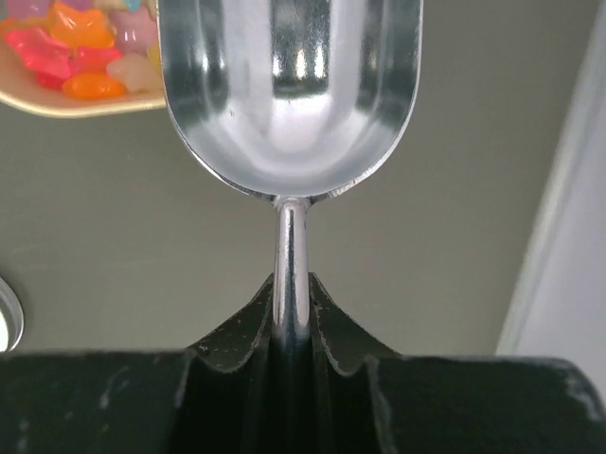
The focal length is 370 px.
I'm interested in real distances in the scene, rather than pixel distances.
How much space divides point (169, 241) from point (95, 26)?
0.343 ft

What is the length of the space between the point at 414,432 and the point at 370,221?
0.19 meters

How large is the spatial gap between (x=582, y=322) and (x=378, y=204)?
6.62 inches

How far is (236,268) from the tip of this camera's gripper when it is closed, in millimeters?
75

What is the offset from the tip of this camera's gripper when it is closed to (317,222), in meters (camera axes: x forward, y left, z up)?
(0.060, -0.012, 0.024)

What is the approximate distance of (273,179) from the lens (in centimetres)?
10.3

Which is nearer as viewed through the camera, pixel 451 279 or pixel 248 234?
pixel 248 234

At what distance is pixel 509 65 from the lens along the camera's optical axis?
0.609 feet

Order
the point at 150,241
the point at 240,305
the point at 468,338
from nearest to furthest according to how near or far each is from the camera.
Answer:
the point at 150,241 < the point at 240,305 < the point at 468,338

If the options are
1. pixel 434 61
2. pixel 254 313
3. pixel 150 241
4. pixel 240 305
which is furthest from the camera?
pixel 240 305

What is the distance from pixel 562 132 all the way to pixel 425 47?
98 millimetres

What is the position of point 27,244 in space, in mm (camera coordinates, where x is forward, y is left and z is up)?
(192, 144, -8)

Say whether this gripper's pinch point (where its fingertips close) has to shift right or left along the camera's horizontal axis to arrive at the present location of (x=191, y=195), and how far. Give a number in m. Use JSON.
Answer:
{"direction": "left", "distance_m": 0.054}

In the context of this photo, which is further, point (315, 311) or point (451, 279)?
point (451, 279)

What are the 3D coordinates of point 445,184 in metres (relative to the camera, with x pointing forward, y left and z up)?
(0.210, -0.081, 0.026)

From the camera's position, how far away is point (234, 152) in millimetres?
103

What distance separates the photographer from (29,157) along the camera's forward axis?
0.17 meters

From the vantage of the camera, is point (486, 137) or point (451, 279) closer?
point (486, 137)

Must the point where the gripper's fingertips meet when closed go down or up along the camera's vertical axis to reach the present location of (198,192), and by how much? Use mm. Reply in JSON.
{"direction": "up", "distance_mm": 40}

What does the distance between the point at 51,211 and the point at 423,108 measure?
19.7 cm

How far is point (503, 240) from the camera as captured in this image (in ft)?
0.77

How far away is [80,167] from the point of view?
179 millimetres

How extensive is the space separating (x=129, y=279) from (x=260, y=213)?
3.32 inches

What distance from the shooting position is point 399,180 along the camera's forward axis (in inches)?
8.07

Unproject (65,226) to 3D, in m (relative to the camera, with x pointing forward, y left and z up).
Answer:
(0.191, 0.123, 0.002)

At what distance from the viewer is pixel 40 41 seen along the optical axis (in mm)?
140

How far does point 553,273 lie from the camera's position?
0.25 meters
